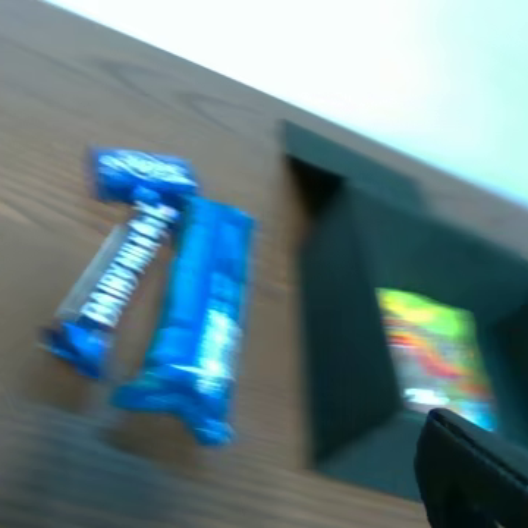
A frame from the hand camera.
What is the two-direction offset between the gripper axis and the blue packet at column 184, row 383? Left 5 millimeters / down 77 millimeters.
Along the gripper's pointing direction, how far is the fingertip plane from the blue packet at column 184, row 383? About 106 millimeters.
